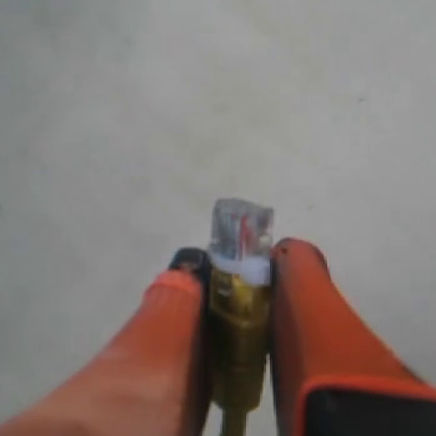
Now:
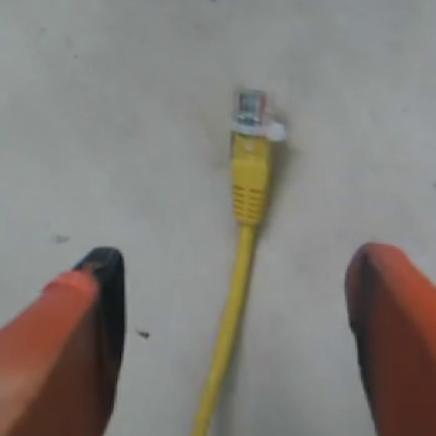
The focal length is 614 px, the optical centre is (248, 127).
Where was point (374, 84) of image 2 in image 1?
out of view
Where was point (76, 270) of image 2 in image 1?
on the gripper
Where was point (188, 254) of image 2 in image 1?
out of view
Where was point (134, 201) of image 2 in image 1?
out of view
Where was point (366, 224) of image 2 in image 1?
out of view
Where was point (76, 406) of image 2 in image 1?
on the gripper
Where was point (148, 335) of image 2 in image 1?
out of view
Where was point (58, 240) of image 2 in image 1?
out of view
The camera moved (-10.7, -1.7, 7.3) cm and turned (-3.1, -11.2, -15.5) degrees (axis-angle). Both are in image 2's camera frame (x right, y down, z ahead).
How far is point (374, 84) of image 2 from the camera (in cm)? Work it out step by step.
Same point in image 1: out of view, so can't triangulate
Depth by eye ≈ 19.1 cm
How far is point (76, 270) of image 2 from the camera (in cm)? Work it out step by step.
Same point in image 1: it moves with the camera, so can't triangulate
Depth by eye ≈ 10.3 cm
